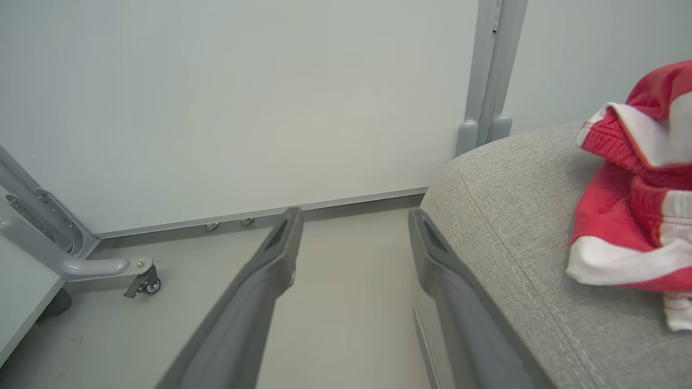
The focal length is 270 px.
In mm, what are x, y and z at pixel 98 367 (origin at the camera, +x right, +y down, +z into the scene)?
(-478, 335, 481)

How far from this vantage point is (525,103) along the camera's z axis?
20.12 inches

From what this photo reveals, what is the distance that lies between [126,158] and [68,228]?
0.29 meters

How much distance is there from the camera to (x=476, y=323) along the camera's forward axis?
6.2cm

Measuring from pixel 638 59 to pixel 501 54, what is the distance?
0.27 metres

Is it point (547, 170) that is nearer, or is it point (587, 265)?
point (587, 265)

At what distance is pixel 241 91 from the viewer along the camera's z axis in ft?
1.53

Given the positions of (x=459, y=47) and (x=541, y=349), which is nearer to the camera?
(x=541, y=349)

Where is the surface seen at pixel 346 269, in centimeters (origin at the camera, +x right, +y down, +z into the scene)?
(0.1, 16.4, 57.2)

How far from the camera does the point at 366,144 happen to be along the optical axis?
1.800ft

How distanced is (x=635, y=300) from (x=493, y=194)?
0.11 m

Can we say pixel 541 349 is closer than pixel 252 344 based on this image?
No

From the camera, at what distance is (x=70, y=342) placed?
20.70 inches

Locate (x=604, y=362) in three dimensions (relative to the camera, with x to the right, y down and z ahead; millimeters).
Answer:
(128, 84, 124)

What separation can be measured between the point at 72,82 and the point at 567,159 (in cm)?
71.7

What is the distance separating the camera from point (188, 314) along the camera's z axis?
545 millimetres

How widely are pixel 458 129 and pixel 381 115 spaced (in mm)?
163

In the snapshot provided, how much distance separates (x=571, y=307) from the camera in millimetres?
146

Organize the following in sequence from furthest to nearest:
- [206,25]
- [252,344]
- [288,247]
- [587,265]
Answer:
1. [206,25]
2. [587,265]
3. [288,247]
4. [252,344]

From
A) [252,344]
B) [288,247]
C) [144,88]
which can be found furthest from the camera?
[144,88]

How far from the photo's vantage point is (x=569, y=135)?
247mm

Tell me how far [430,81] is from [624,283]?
433 millimetres

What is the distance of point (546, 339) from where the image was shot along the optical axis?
147mm
